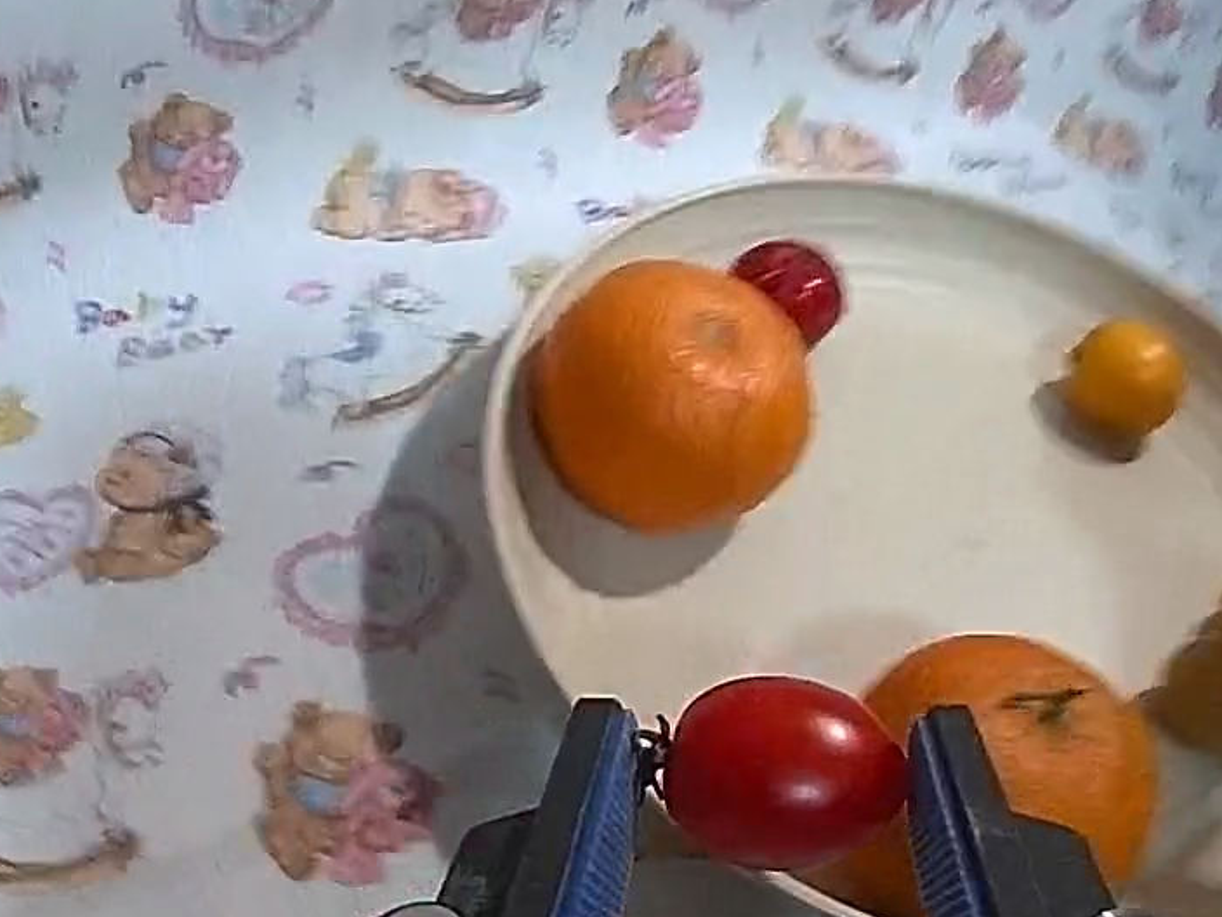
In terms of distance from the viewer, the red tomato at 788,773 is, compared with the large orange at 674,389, closer.
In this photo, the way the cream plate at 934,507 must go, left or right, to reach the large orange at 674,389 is left.
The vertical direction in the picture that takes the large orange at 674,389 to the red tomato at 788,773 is down.
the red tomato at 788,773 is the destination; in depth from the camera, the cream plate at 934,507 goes closer
